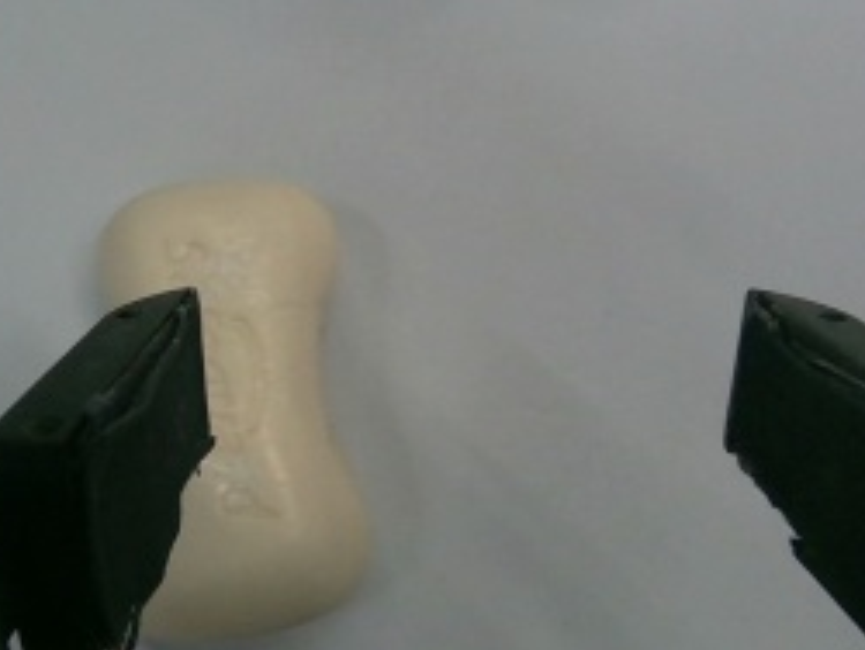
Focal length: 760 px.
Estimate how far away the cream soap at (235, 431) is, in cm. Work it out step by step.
True size ≈ 9.0 cm
Opposite edges: (208, 181), (257, 631)
Size in the image = sqrt((257 - 208)^2 + (631 - 181)^2) = 453 px
Depth = focal length * true size / size in the image = 760 * 9.0 / 453 = 15.1 cm
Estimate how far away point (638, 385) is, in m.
0.179
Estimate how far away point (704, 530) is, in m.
0.171
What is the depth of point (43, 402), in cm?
7.0
